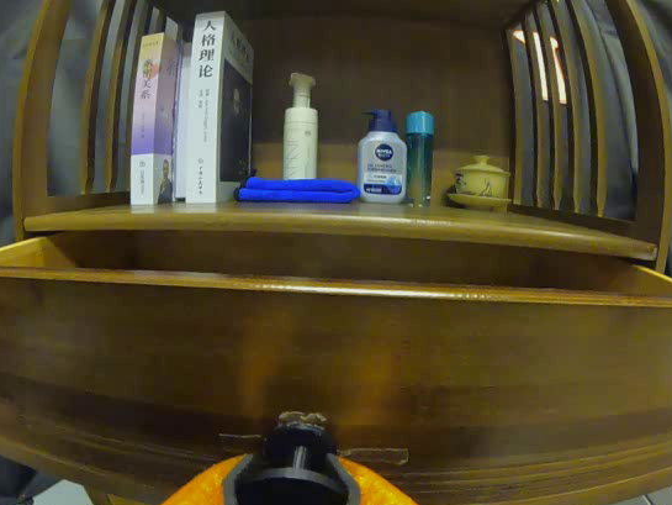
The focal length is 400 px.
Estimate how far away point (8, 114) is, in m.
0.631
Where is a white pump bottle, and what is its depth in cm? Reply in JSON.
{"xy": [301, 132], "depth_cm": 46.2}
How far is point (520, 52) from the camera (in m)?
0.426
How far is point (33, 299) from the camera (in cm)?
14.5
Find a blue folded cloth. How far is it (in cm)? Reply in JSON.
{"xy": [299, 191], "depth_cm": 43.1}
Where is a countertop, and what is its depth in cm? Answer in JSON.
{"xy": [551, 231], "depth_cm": 24.6}
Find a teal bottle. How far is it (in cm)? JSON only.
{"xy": [419, 157], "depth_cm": 46.1}
